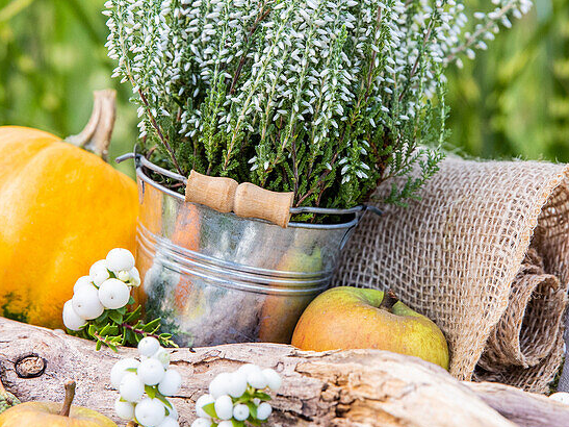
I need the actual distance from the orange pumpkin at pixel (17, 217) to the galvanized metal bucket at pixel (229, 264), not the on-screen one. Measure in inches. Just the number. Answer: 5
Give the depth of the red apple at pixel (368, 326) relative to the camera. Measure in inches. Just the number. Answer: 20
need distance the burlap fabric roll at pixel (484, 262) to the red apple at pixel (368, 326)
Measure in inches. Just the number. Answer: 3
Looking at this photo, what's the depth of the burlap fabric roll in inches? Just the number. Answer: 22
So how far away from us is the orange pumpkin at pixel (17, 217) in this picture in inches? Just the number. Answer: 22
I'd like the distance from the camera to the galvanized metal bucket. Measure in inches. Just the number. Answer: 21
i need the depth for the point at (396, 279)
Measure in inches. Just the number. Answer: 23
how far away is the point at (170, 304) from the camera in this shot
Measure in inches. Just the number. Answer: 21
